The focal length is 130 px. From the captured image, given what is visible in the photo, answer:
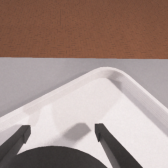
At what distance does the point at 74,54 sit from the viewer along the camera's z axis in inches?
54.27

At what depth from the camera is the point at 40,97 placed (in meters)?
0.170

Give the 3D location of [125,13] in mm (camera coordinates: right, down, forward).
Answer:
(593, -1022, 2022)

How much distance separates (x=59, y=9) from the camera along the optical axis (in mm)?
1889

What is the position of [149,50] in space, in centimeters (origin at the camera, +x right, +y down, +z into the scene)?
(70.5, -36.6, 156.3)

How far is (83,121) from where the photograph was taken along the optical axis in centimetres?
18.3

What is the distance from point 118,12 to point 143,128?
2158mm

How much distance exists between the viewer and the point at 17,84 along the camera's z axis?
0.206m

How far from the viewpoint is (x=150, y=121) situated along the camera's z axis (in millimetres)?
198

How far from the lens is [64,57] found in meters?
1.335

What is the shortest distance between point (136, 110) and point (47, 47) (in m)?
1.334

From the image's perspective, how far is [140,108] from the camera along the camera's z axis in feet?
0.684

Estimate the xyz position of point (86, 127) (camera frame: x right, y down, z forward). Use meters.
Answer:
(0.002, 0.058, 0.179)

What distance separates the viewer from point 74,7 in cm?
196.2
